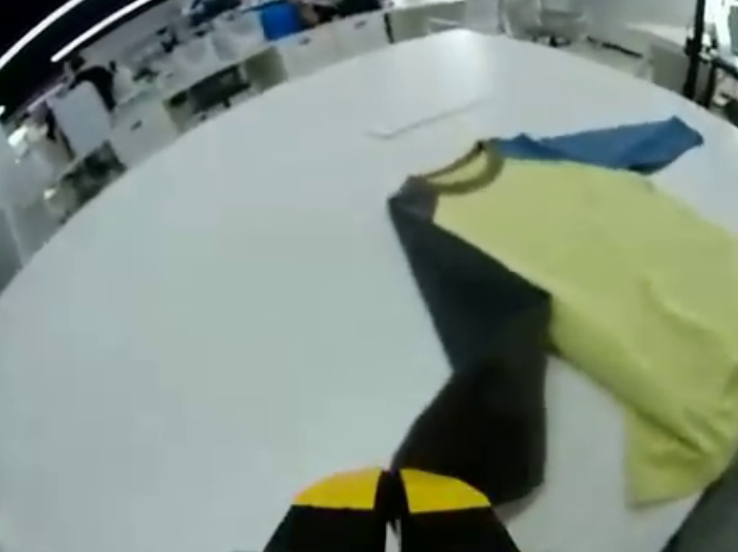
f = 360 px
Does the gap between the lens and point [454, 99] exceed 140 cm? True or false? false
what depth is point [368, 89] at 71.8 cm
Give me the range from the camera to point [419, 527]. 6.9 cm
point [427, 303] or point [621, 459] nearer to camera point [621, 459]
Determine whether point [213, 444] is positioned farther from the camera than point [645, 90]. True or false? false
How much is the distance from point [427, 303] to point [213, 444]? 21.6 cm
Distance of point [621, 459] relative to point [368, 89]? 77.8 cm
